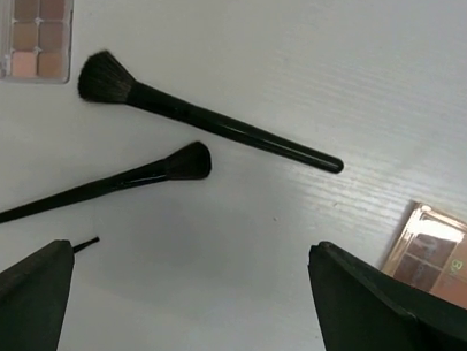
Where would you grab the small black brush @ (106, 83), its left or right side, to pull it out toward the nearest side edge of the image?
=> Left.
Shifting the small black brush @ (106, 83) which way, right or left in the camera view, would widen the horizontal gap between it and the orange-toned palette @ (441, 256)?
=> Left.
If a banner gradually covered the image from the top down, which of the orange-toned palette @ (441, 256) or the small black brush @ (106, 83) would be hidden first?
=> The small black brush.
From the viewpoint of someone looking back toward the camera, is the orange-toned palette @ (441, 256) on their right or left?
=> Left.
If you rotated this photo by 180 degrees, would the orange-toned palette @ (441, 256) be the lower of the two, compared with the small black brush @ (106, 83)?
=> No.
